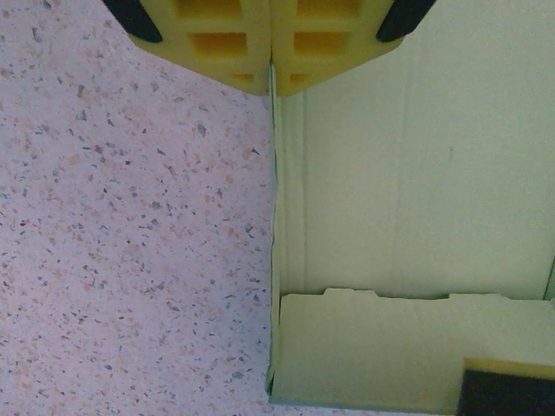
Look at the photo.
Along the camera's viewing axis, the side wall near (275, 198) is 4.8 inches out.
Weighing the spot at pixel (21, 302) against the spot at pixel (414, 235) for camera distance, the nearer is the spot at pixel (414, 235).
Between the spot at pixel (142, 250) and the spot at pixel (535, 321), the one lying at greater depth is the spot at pixel (142, 250).
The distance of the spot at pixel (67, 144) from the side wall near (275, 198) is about 3.2 inches.
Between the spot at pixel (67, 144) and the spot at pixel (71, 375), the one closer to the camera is the spot at pixel (67, 144).
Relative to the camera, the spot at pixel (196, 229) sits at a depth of 5.2 inches.
